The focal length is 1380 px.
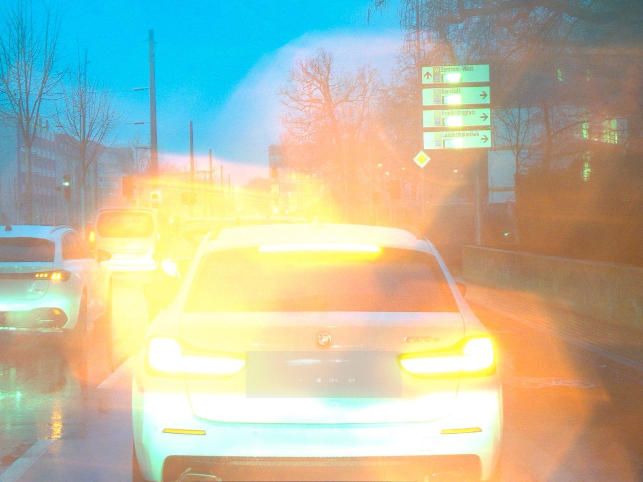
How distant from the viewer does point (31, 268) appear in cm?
1563

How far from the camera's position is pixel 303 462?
606 centimetres

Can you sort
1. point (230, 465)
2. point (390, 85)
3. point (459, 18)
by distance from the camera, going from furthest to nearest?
point (390, 85) → point (459, 18) → point (230, 465)

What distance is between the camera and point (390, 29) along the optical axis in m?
35.8

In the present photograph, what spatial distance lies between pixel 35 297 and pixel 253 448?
1001cm

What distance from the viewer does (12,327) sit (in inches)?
614

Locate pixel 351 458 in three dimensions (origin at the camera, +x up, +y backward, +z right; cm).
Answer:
(-95, -609, 13)

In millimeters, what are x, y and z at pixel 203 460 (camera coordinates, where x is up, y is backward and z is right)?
(-960, -6065, -523)

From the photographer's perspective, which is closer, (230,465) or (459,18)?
(230,465)

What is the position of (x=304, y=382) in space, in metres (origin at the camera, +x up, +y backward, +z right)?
(-0.63, -6.14, -0.08)

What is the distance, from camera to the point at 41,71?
34.2 metres

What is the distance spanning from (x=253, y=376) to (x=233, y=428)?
245mm

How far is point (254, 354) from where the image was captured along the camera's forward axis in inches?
240

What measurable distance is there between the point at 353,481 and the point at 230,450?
55 centimetres

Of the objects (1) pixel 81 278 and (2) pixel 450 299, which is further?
(1) pixel 81 278

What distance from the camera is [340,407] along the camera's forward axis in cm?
613

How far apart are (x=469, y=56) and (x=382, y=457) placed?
38034mm

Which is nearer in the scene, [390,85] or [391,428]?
[391,428]

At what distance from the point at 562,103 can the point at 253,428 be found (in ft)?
99.8

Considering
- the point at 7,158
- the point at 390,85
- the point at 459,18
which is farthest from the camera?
the point at 390,85

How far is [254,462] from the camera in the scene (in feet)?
19.8

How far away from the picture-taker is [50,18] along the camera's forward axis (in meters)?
34.0

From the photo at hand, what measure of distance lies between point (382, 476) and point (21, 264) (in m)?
10.3
